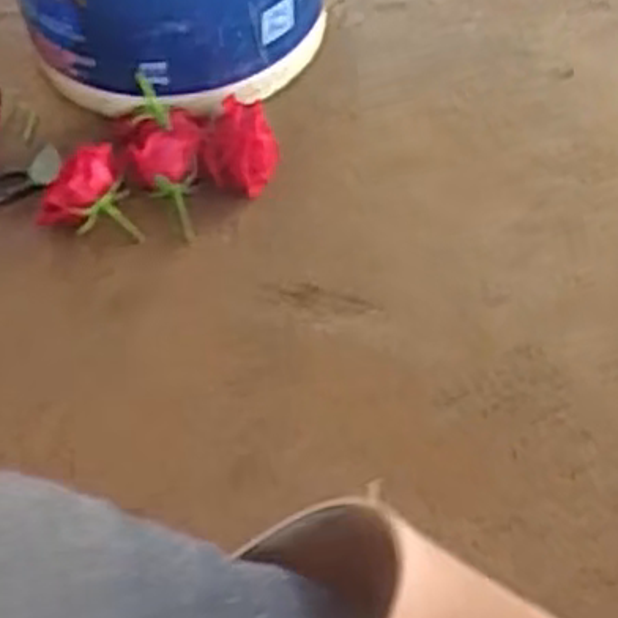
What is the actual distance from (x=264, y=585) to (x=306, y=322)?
0.440m

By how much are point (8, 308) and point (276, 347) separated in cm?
20.6

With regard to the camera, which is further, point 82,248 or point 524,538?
point 82,248

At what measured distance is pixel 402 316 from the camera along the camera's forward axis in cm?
83.1

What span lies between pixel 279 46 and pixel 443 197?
19.2 cm

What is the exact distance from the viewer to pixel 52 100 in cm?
96.7

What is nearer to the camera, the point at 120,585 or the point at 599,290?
the point at 120,585

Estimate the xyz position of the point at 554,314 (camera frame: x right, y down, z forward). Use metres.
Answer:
(0.176, 0.004, 0.826)

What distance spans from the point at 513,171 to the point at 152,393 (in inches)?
13.47

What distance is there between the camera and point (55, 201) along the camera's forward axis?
833 millimetres

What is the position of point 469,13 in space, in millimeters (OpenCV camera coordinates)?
(151, -280, 1081)

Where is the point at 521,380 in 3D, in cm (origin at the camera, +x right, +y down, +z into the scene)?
(14.6, 4.9, 78.9)

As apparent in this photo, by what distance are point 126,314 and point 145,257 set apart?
61 millimetres

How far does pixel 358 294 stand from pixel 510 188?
0.161 m

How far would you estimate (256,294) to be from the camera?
840 millimetres

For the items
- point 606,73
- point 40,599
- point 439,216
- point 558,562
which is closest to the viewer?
point 40,599

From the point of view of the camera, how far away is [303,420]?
0.783 m

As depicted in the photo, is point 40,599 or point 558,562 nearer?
point 40,599

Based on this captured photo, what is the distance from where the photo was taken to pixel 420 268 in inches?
33.62

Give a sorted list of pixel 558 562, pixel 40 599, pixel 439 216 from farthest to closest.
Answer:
pixel 439 216 → pixel 558 562 → pixel 40 599

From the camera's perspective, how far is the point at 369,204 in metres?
0.891

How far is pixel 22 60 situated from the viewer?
3.217ft

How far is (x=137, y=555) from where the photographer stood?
338mm
